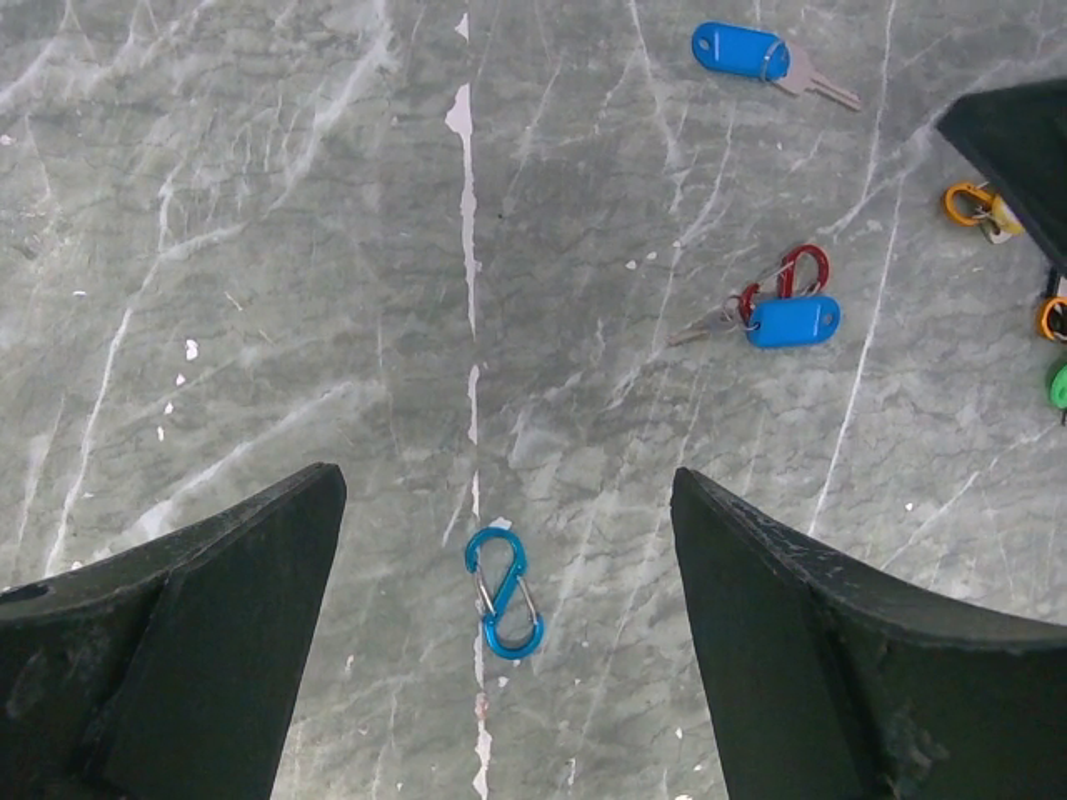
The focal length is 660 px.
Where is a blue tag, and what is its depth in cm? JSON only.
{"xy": [794, 320], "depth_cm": 28.7}
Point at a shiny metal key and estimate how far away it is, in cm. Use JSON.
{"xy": [802, 79], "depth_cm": 30.5}
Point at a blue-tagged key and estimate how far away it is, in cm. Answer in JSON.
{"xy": [724, 49], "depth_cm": 29.0}
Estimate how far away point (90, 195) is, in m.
0.222
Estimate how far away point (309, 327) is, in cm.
24.0
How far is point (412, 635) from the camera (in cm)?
24.5
